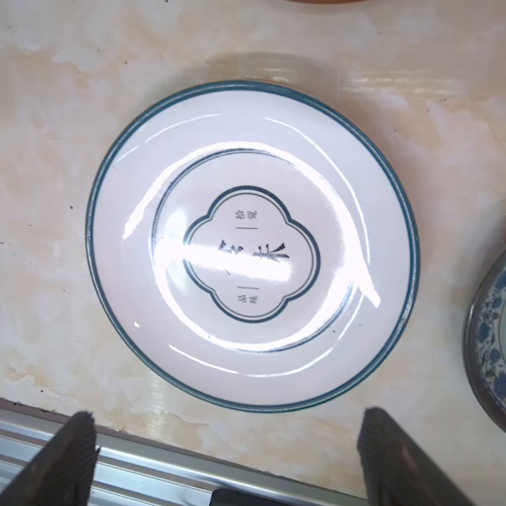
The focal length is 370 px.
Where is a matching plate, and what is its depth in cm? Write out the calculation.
Position in the image: (252, 236)
Endpoints: (130, 125), (374, 368)
Size in the image = √((374 − 130)² + (368 − 125)²) = 344 px
True size ≈ 18.1 cm
Distance from the camera = focal length × true size / size in the image = 370 × 18.1 / 344 = 19.5 cm
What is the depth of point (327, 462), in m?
0.256
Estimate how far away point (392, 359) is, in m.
0.222
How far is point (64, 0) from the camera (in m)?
0.197
